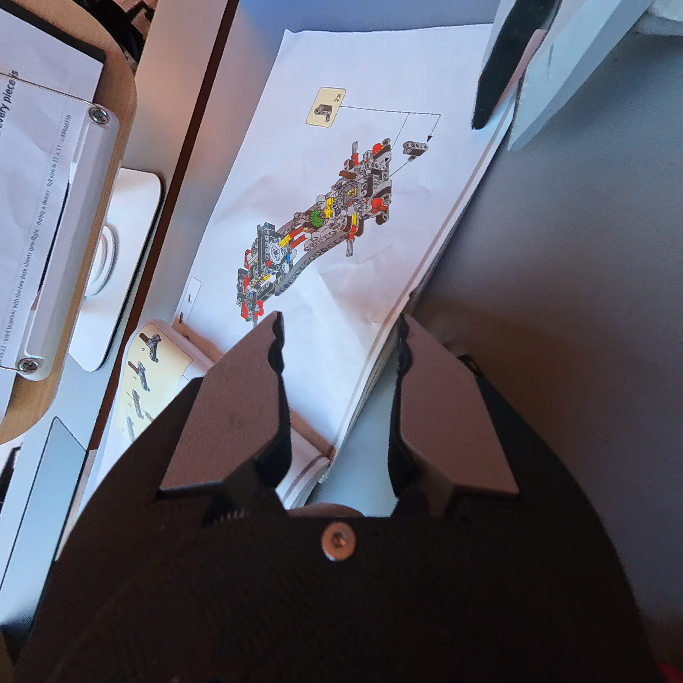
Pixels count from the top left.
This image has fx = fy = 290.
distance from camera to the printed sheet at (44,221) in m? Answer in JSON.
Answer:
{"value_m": 0.210}
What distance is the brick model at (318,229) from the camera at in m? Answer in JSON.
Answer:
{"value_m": 0.191}
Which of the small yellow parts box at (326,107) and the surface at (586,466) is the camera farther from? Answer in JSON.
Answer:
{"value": "small yellow parts box at (326,107)"}
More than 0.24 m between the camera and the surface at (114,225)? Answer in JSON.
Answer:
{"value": true}
